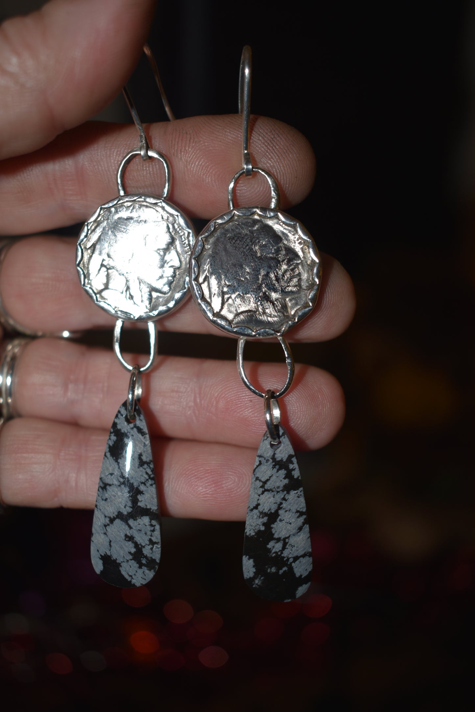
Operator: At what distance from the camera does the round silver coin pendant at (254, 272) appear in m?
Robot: 0.10 m
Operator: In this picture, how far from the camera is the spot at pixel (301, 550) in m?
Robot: 0.10 m
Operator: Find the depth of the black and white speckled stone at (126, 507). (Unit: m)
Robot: 0.10 m
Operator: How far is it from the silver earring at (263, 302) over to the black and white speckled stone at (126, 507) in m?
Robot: 0.04 m
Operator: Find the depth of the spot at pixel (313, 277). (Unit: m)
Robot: 0.10 m
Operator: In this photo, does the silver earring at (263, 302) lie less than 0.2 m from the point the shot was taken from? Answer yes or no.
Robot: yes
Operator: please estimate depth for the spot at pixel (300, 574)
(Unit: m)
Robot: 0.10 m
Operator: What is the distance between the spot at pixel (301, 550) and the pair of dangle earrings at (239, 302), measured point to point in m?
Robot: 0.04 m
